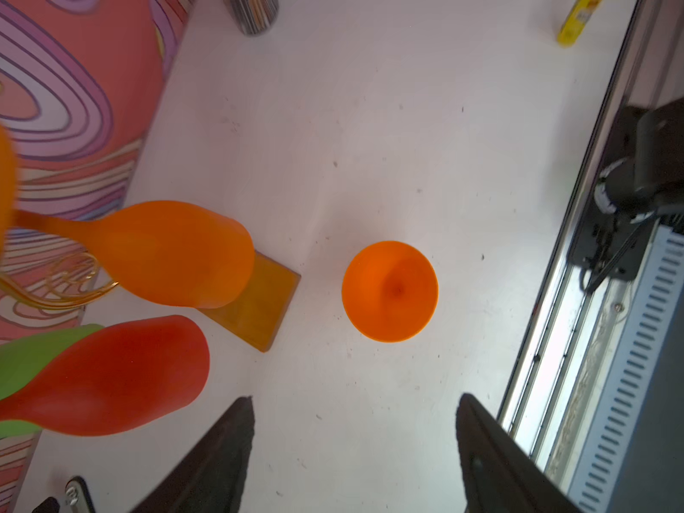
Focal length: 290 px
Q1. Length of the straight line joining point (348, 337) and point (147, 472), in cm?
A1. Estimated: 41.2 cm.

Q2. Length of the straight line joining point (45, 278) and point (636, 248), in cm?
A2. Estimated: 89.3 cm.

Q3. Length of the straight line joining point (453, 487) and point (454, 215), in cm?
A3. Estimated: 33.5 cm.

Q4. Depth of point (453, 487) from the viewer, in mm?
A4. Depth: 370 mm.

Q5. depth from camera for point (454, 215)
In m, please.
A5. 0.397 m or so.

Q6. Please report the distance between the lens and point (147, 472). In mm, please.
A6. Its depth is about 493 mm.

